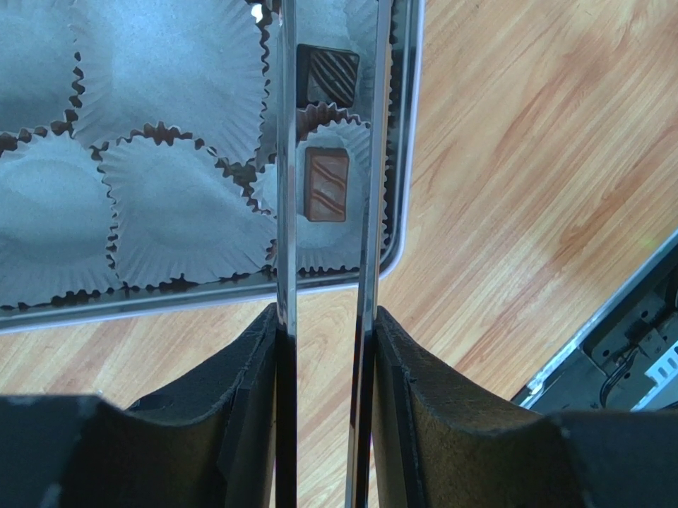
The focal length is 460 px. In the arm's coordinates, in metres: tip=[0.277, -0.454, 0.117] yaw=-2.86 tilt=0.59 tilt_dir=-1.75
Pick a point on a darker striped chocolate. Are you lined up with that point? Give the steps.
Darker striped chocolate: at (327, 74)
Spot straight below the gripper: (272, 228)
Gap right in the image ≈ 0.021 m
Gap up in the image ≈ 0.075 m
Image right, in the arm's axes = (cos(yaw), sin(yaw)) = (cos(-2.86), sin(-2.86)) = (-0.961, -0.278)
Image up, in the arm's axes = (-sin(yaw), cos(yaw)) = (0.278, -0.961)
Move = gap right × image right + gap up × image up = 0.021 × (-0.961, -0.278) + 0.075 × (0.278, -0.961) = (0.001, -0.078) m
New position = tip + move = (0.277, -0.454) + (0.001, -0.078) = (0.278, -0.532) m
Distance to move = √(0.001² + (-0.078)²) = 0.078 m
Lined up (within 0.02 m)? 0.078 ≥ 0.02, so no
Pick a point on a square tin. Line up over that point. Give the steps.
Square tin: at (407, 159)
Spot straight below the gripper: (272, 228)
Gap right in the image ≈ 0.047 m
Gap up in the image ≈ 0.043 m
Image right, in the arm's axes = (cos(yaw), sin(yaw)) = (cos(-2.86), sin(-2.86)) = (-0.961, -0.278)
Image up, in the arm's axes = (-sin(yaw), cos(yaw)) = (0.278, -0.961)
Move = gap right × image right + gap up × image up = 0.047 × (-0.961, -0.278) + 0.043 × (0.278, -0.961) = (-0.033, -0.054) m
New position = tip + move = (0.277, -0.454) + (-0.033, -0.054) = (0.244, -0.508) m
Distance to move = √((-0.033)² + (-0.054)²) = 0.063 m
Lined up before moving (within 0.02 m)? 0.063 ≥ 0.02, so no
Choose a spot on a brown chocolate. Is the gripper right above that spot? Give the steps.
Brown chocolate: at (326, 183)
Spot straight below the gripper: (272, 228)
Gap right in the image ≈ 0.021 m
Gap up in the image ≈ 0.027 m
Image right, in the arm's axes = (cos(yaw), sin(yaw)) = (cos(-2.86), sin(-2.86)) = (-0.961, -0.278)
Image up, in the arm's axes = (-sin(yaw), cos(yaw)) = (0.278, -0.961)
Move = gap right × image right + gap up × image up = 0.021 × (-0.961, -0.278) + 0.027 × (0.278, -0.961) = (-0.013, -0.032) m
New position = tip + move = (0.277, -0.454) + (-0.013, -0.032) = (0.264, -0.486) m
Distance to move = √((-0.013)² + (-0.032)²) = 0.035 m
Lined up (within 0.02 m)? 0.035 ≥ 0.02, so no
